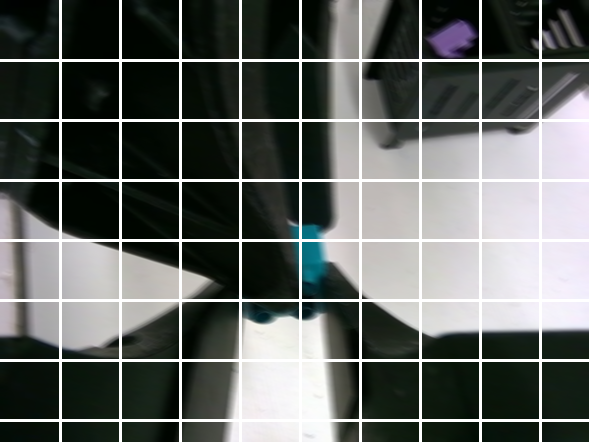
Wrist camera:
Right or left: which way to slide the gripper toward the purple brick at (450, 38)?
right
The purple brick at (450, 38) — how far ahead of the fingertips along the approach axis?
23.8 cm
